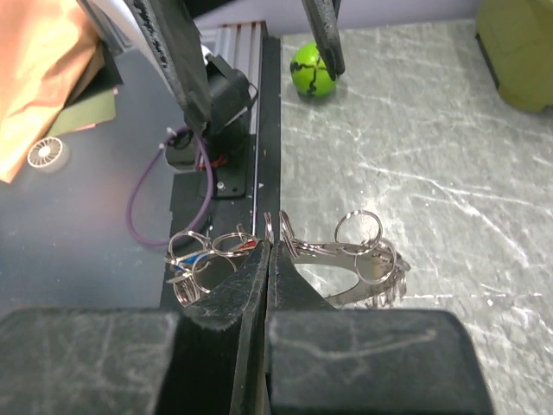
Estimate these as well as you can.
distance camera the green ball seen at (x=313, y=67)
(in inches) About 20.2 in.
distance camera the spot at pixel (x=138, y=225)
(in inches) About 19.6 in.
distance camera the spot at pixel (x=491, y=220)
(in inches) About 17.6 in.
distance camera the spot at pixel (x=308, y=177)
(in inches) About 20.0 in.
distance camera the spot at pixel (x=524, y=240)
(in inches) About 16.9 in.
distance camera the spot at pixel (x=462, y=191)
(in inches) About 18.5 in.
